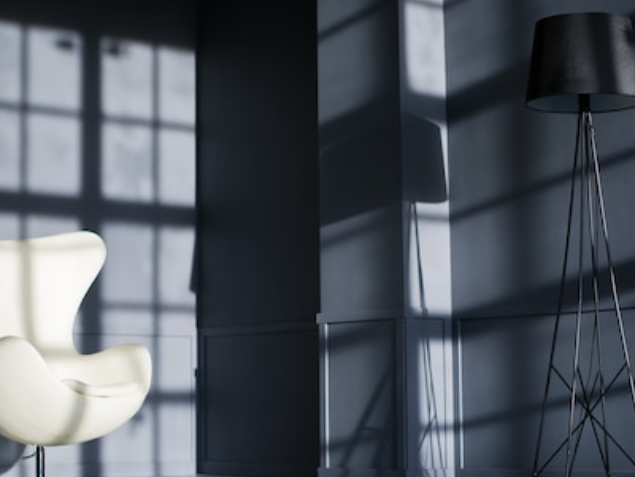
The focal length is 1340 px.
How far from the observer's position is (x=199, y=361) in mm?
6923

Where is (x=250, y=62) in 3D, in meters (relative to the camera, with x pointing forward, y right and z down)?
(6.81, -0.34, -0.89)

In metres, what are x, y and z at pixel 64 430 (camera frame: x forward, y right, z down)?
(5.15, -0.97, 0.74)

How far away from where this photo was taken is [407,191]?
18.7 ft

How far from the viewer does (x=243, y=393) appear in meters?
6.68

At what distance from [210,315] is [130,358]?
1.28 m

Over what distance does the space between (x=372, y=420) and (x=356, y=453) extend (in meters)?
0.17

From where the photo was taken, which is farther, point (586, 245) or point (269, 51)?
point (269, 51)

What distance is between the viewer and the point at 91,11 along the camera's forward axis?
22.2ft

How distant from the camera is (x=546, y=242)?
5476 millimetres

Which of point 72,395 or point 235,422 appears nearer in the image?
point 72,395

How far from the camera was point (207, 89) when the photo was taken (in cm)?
705

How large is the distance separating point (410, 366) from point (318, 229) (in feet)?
3.25

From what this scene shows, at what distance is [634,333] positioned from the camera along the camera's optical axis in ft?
16.8

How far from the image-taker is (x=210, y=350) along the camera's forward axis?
22.6 ft

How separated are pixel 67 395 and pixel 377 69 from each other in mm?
1949

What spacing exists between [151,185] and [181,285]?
538 millimetres

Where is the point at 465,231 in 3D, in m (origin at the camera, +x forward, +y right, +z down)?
(5.79, 0.64, -0.03)

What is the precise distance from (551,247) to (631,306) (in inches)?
18.4

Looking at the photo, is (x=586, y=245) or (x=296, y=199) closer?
(x=586, y=245)

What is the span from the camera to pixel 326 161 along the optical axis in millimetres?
6033
